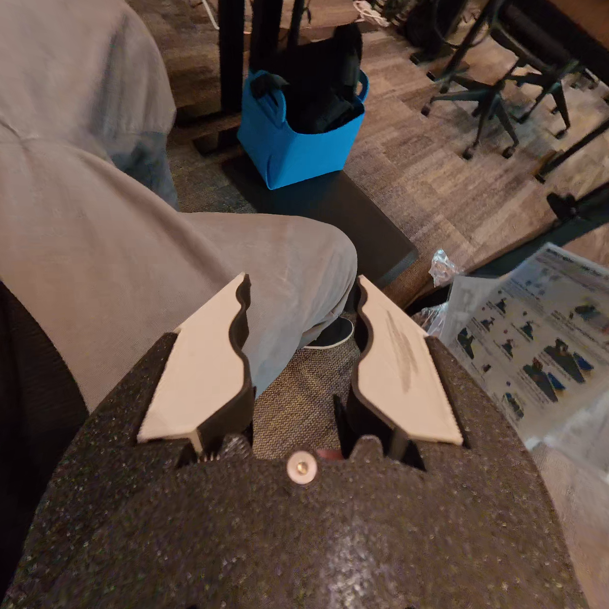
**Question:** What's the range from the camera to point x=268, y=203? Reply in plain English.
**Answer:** Around 1013 mm.

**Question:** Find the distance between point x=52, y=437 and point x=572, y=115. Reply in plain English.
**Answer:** Roughly 3710 mm.

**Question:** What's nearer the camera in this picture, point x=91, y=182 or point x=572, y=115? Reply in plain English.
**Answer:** Point x=91, y=182 is closest.

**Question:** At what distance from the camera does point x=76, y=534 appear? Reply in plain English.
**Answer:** Maybe 45 mm.

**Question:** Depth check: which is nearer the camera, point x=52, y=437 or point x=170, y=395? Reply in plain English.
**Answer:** That would be point x=170, y=395.

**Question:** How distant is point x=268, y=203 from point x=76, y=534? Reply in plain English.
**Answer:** About 1068 mm apart.

